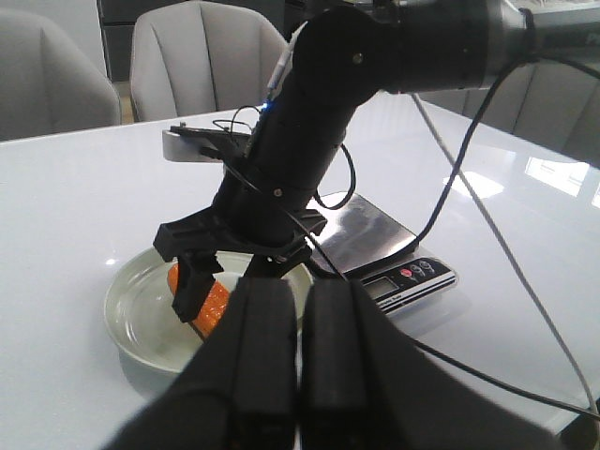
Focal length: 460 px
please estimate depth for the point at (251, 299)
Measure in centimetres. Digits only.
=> 10.0
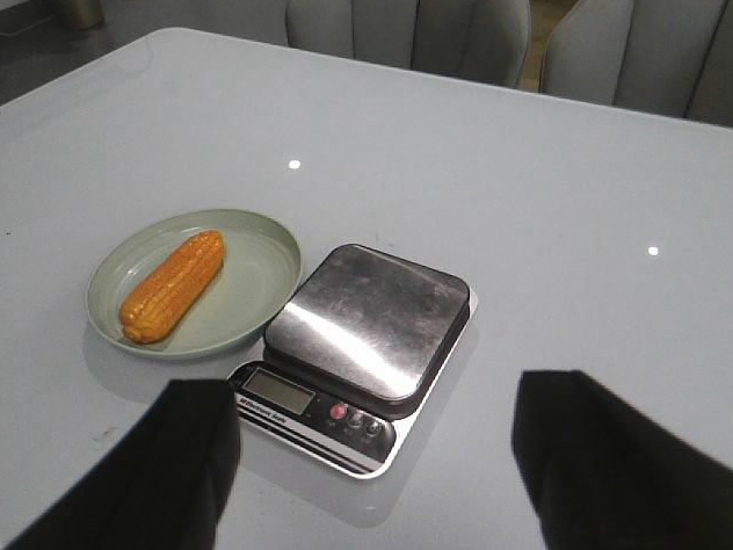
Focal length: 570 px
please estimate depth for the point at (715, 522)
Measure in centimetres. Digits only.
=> 6.7
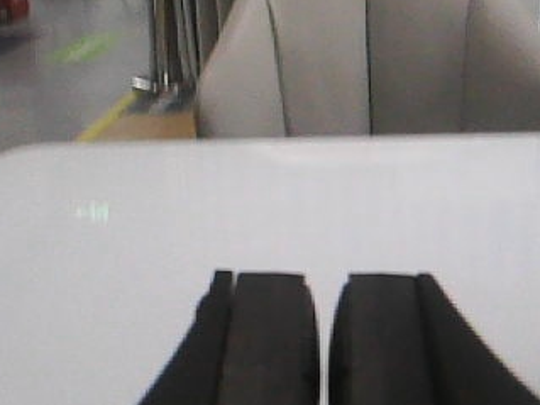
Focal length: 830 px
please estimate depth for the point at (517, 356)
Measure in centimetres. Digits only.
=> 48.9
